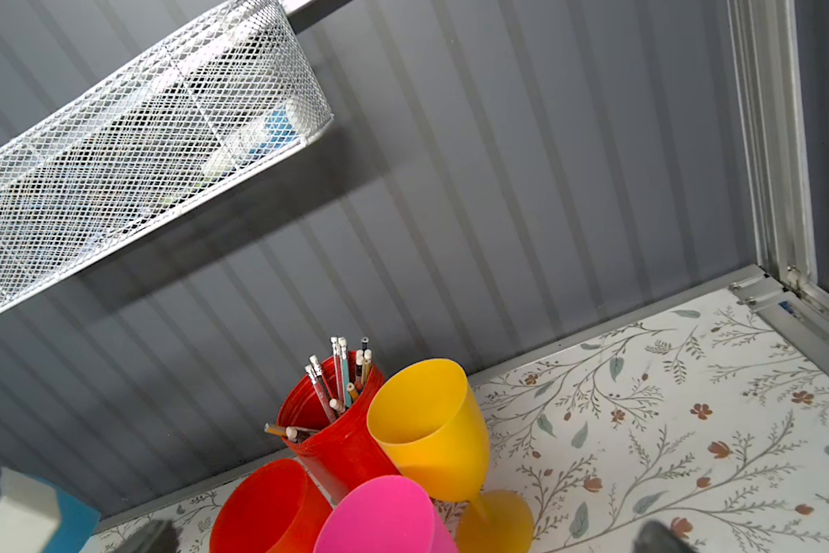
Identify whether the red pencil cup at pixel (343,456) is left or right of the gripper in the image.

left

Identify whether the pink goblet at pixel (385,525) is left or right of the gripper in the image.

left

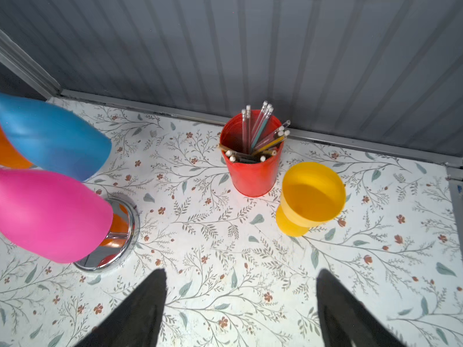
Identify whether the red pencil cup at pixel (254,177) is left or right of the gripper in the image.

right

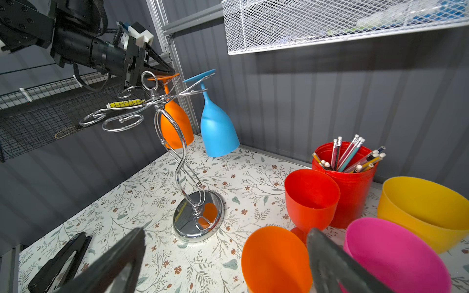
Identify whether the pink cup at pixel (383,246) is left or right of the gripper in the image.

right

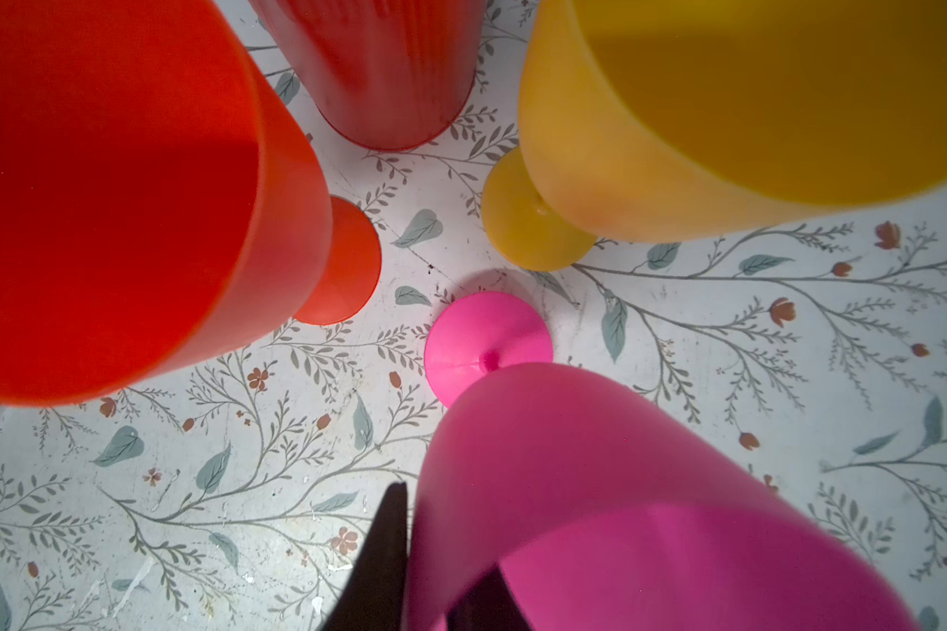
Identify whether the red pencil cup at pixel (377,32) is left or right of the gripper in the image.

left

